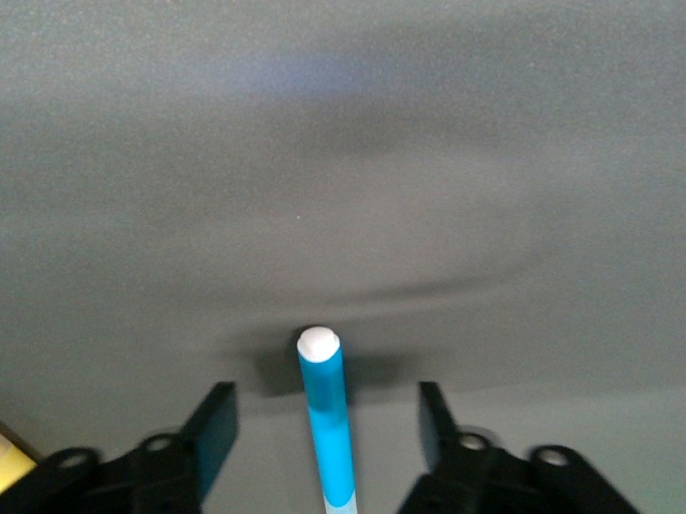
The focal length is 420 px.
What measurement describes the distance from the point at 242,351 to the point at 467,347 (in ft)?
0.273

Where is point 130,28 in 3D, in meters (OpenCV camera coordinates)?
(-0.052, -0.056, 0.100)

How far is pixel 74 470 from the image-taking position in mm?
99

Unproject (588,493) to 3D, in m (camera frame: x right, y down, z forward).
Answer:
(0.053, 0.051, 0.089)

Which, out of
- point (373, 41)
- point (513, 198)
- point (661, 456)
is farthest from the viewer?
point (661, 456)

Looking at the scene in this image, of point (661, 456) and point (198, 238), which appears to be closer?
point (198, 238)

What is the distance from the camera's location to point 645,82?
0.358 feet

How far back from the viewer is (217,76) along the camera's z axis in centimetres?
10.6

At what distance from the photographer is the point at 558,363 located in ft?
0.523

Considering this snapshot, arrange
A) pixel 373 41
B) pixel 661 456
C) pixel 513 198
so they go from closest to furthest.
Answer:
pixel 373 41
pixel 513 198
pixel 661 456

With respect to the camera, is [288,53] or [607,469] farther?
[607,469]

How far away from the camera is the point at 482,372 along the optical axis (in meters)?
0.161

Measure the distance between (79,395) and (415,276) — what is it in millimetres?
138

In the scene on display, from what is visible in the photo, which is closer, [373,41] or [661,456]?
[373,41]

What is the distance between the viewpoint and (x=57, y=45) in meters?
0.101

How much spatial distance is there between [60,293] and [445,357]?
137mm

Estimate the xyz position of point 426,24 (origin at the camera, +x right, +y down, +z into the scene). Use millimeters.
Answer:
(20, -58, 101)

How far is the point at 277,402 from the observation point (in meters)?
0.166

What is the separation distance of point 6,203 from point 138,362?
68 mm

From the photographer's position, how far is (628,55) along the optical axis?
0.106 metres

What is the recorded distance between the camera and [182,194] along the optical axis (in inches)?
4.78

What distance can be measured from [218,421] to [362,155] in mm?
96

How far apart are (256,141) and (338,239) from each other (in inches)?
1.49
